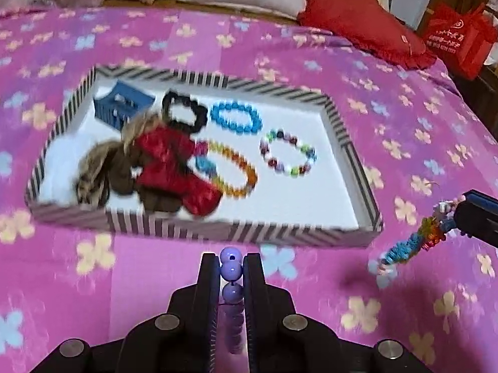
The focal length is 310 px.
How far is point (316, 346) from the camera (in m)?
0.070
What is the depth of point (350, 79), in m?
0.558
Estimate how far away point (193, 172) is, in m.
0.290
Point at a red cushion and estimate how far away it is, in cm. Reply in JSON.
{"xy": [348, 10], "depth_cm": 76.1}
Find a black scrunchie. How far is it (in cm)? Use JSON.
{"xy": [172, 96], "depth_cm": 37.3}
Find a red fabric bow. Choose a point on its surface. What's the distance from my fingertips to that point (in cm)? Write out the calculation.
Where the fingertips would meet: at (232, 264), depth ≈ 13.1 cm
Red fabric bow: at (169, 148), depth ≈ 29.7 cm
Ahead = object depth − fingertip depth = 29.7 − 13.1 = 16.6 cm
Right of the fingertips ≈ -6.1 cm
Down from the fingertips ≈ -6.9 cm
Distance = √(ahead² + right² + down²) = √(16.6² + (-6.1)² + (-6.9)²) = 19.0 cm
